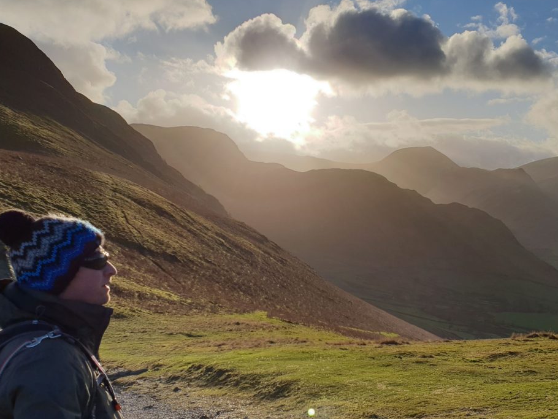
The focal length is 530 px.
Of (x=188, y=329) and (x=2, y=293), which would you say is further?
(x=188, y=329)

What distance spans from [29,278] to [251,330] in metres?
38.3

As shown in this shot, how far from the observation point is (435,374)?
19377 millimetres

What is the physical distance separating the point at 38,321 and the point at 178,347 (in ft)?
93.4

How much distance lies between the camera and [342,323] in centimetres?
7456

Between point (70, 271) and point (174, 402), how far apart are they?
16296 millimetres

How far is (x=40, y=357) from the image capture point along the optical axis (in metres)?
3.81

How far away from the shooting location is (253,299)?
230ft

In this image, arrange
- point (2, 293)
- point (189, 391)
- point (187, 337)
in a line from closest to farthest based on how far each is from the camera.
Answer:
point (2, 293), point (189, 391), point (187, 337)

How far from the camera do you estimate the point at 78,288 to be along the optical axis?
4.51m

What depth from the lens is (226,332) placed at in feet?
130

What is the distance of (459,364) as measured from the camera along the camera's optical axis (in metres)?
21.2

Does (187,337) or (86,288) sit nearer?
(86,288)

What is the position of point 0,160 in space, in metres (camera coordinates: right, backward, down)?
(-35.56, -70.12, -6.07)

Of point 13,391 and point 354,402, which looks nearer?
point 13,391

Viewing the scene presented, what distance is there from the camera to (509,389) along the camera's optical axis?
15.7 meters

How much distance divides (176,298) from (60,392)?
167 ft

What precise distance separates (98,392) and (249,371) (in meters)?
18.1

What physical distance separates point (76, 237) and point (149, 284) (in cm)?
5416

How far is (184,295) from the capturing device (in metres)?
57.4

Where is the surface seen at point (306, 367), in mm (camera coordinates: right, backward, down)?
(1172, -21699, 6655)

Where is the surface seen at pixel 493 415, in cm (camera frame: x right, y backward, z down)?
(540, -1273, 518)

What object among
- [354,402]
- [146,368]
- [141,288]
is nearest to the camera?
[354,402]
